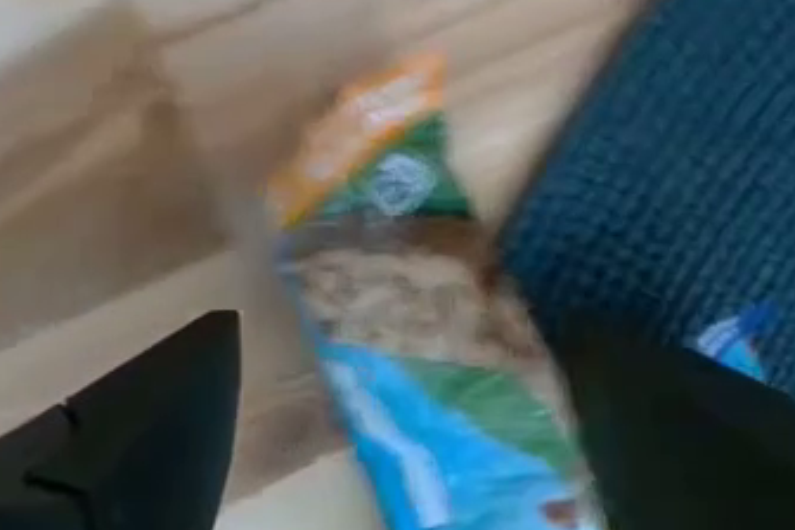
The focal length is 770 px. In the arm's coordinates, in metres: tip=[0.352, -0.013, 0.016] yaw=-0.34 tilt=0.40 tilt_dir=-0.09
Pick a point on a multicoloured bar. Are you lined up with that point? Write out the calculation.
Multicoloured bar: pixel (415, 337)
Going straight down, the gripper lands at: (408, 342)
Error right in the picture ≈ 0.001 m
Error up in the picture ≈ 0.000 m
Picture right, in the arm's axes = (cos(yaw), sin(yaw)) = (cos(-0.34), sin(-0.34)) = (0.943, -0.333)
Picture up, in the arm's axes = (-sin(yaw), cos(yaw)) = (0.333, 0.943)
Move = error right × picture right + error up × picture up = 0.001 × (0.943, -0.333) + 0.000 × (0.333, 0.943) = (0.001, 0.000) m
Target = tip + move = (0.352, -0.013) + (0.001, 0.000) = (0.353, -0.013) m
Length of the move = √(0.001² + 0.000²) = 0.001 m
Lined up (within 0.02 m)? 0.001 < 0.02, so yes
